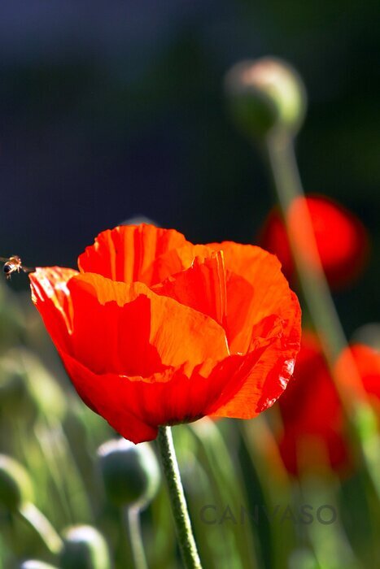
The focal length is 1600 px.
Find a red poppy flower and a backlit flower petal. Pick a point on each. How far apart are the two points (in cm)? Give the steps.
Red poppy flower: pixel (169, 327), depth ≈ 44.9 cm
Backlit flower petal: pixel (127, 325), depth ≈ 45.5 cm
Offset across the image ≈ 1.2 cm
Depth offset = 45.5 − 44.9 = 0.6 cm
Distance = √(offset across the image² + depth offset²) = √(1.2² + 0.6²) = 1.3 cm
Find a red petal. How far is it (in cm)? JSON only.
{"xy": [155, 394], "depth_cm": 44.7}
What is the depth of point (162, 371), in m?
0.451
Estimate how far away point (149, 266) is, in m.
0.483
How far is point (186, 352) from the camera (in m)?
0.451
